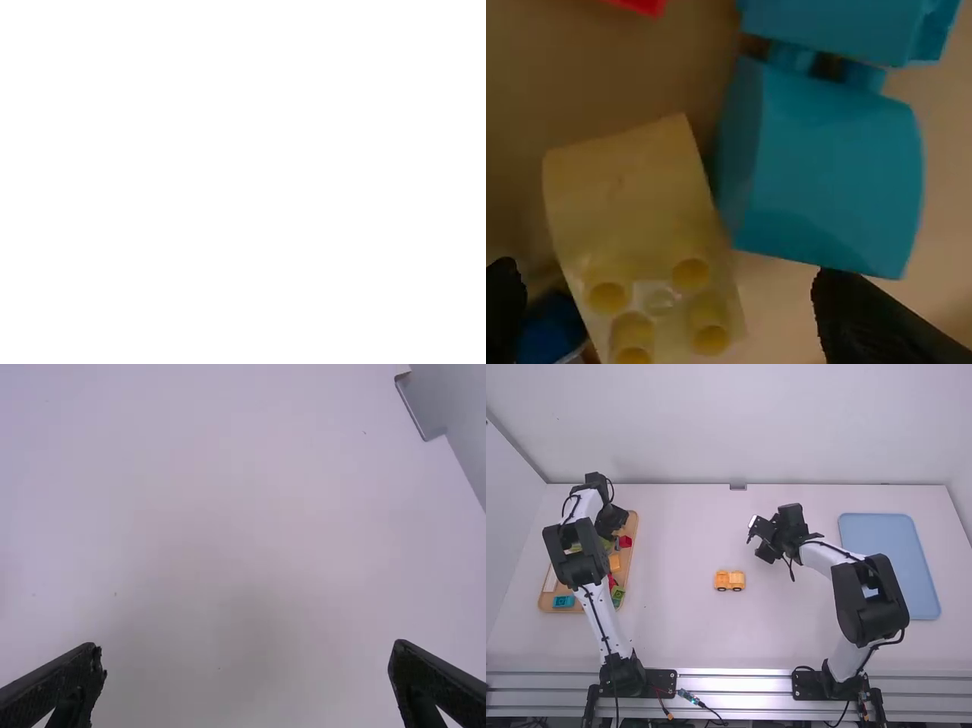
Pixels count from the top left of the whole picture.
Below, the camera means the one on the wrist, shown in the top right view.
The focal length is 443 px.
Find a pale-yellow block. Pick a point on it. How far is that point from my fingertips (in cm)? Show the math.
Where the fingertips would meet: at (666, 284), depth ~ 9.5 cm
Pale-yellow block: at (644, 239), depth ~ 8.6 cm
Forward = object depth - fingertip depth = 8.6 - 9.5 = -0.9 cm
Right of the fingertips ~ -0.4 cm
Down from the fingertips ~ -1.2 cm
Straight-line distance = sqrt(forward**2 + right**2 + down**2) = sqrt((-0.9)**2 + (-0.4)**2 + (-1.2)**2) = 1.6 cm
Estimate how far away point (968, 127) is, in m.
0.104
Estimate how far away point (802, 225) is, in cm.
7.5
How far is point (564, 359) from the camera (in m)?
0.097
